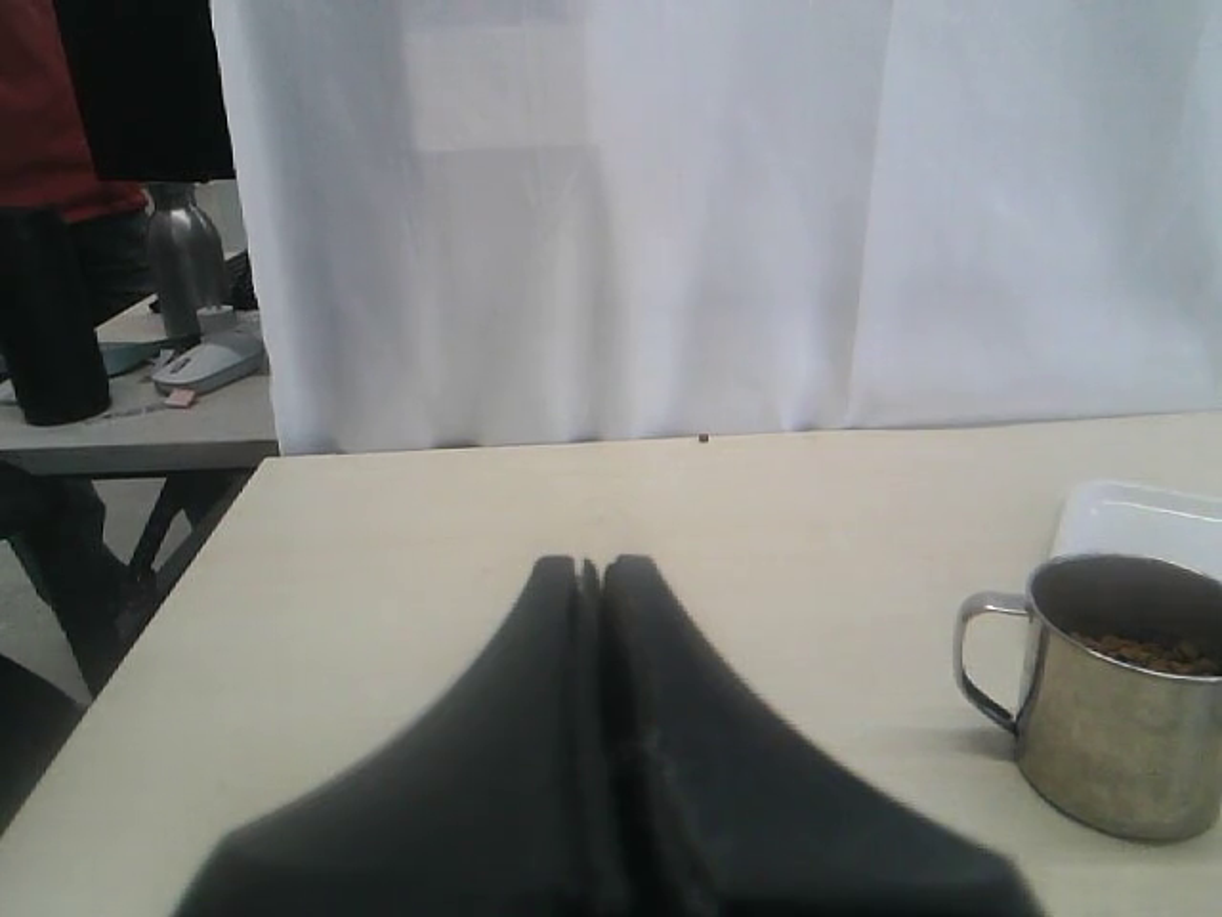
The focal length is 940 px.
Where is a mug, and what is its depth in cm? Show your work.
Location: (1117, 736)
Edge pixels: (1088, 556), (1088, 824)
Apparent span = 824 - 556 = 268 px
Physical span ≈ 9.9 cm
Depth = focal length * physical span / apparent span = 940 * 9.9 / 268 = 34.7 cm
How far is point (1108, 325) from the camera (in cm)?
66.2
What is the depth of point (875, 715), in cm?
41.4
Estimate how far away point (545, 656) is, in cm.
8.8
